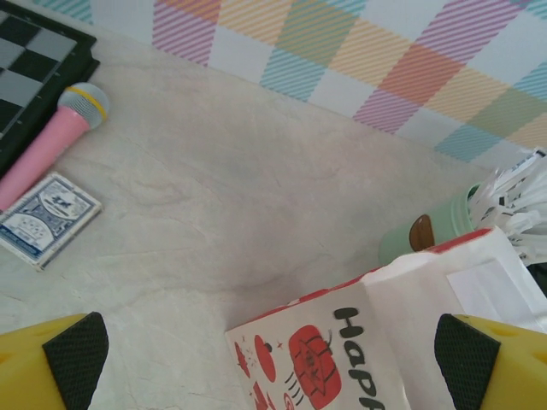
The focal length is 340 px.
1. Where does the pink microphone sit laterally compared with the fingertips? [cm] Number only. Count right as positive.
-21.6
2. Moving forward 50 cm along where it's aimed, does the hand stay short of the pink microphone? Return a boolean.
false
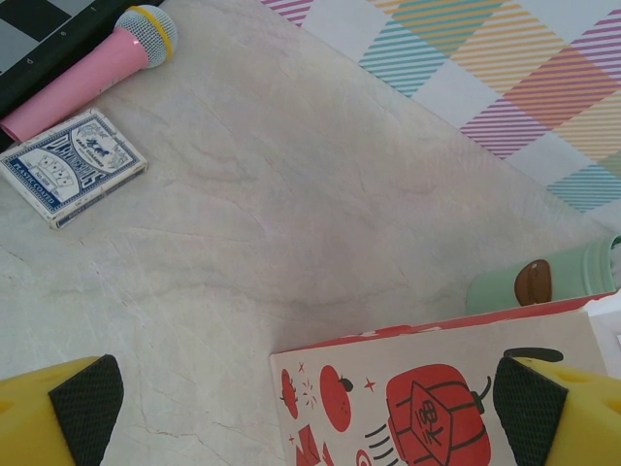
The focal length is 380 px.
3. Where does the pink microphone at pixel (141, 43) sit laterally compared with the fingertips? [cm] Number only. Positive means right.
-14.7
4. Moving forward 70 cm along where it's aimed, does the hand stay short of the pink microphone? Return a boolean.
false
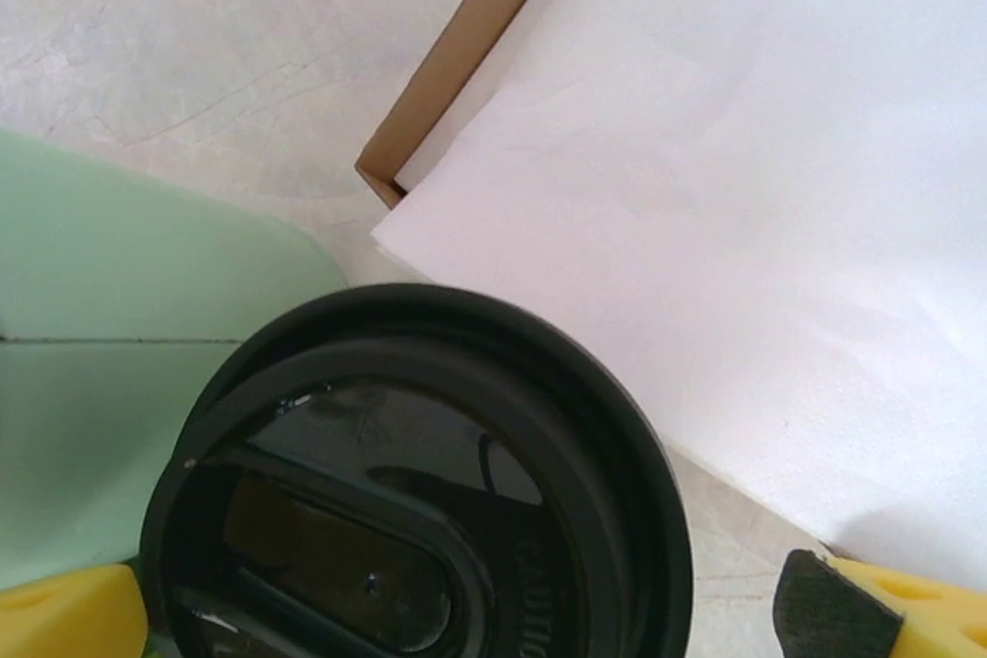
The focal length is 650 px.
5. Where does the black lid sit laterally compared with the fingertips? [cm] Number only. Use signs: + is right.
-0.7
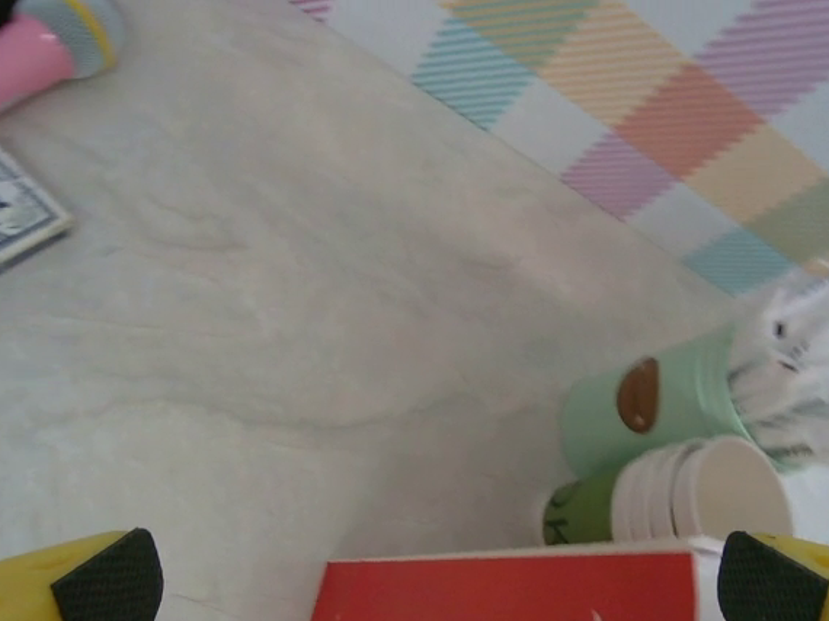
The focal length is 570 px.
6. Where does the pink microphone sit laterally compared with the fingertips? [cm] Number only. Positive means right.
-22.4
